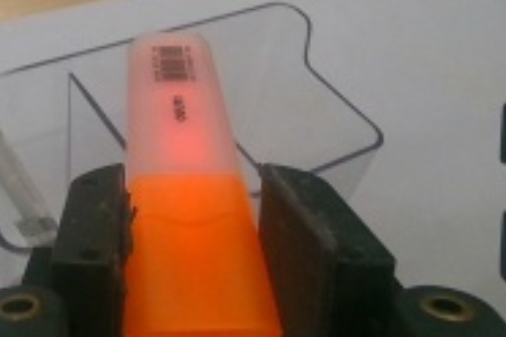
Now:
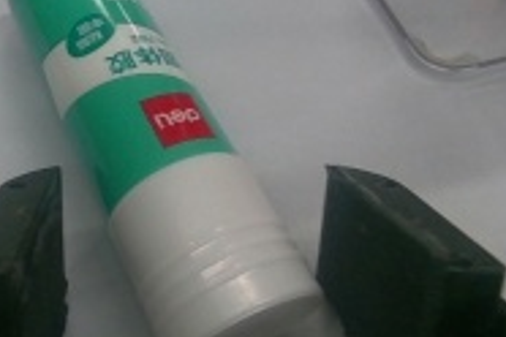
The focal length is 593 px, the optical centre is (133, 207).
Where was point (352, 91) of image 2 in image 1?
out of view
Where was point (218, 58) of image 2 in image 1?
out of view
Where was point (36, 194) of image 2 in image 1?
on the gripper
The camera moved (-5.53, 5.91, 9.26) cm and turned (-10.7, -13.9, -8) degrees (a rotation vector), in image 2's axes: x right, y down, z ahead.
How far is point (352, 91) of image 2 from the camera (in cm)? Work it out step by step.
Match in image 1: out of view, so can't triangulate
Depth ≈ 12.8 cm
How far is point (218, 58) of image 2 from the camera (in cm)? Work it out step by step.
Match in image 1: out of view, so can't triangulate
Depth ≈ 13.4 cm
